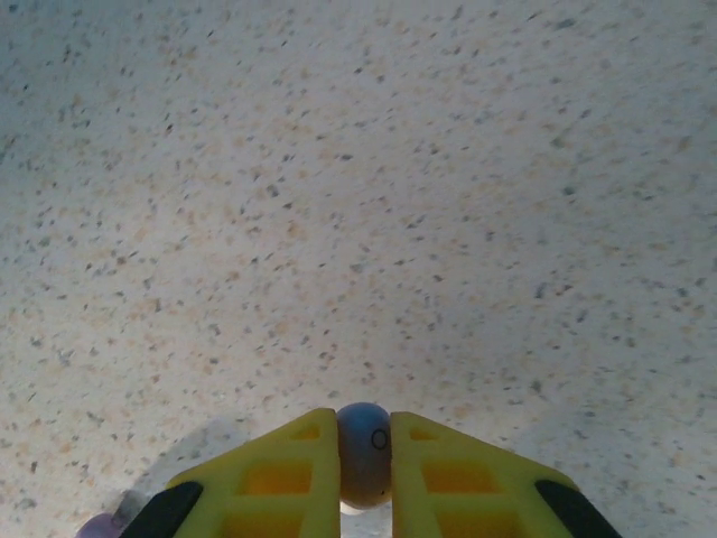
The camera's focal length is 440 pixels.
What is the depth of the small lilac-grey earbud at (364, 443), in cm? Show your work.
Actual span ≈ 2.1 cm
Edge pixels: (362, 402), (368, 507)
Span in pixels = √((368 − 362)² + (507 − 402)²) = 105 px
Depth = focal length × actual span ÷ span in pixels = 440 × 2.1 ÷ 105 = 8.8 cm
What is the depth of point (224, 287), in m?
0.151
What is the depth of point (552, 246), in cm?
14.9
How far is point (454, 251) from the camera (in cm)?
15.0
